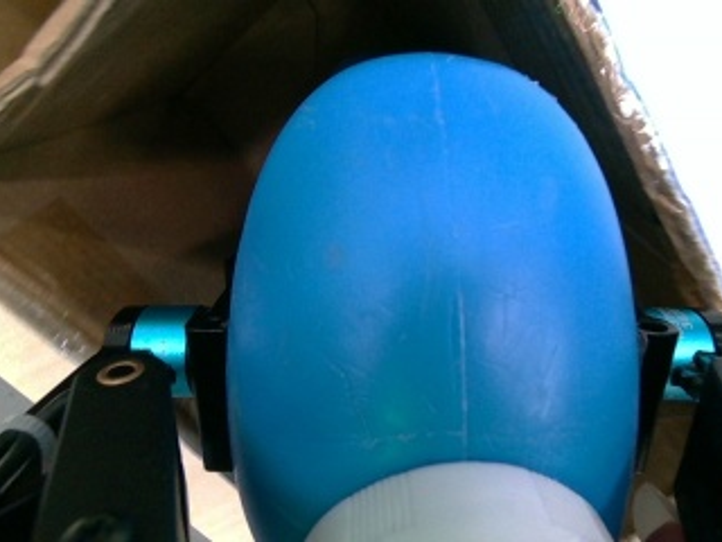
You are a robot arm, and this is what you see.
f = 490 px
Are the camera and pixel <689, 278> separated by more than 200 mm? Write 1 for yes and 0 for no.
0

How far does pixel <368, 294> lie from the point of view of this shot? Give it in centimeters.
It's 6.7 cm away.

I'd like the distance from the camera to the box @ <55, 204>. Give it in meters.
0.093 m from the camera.

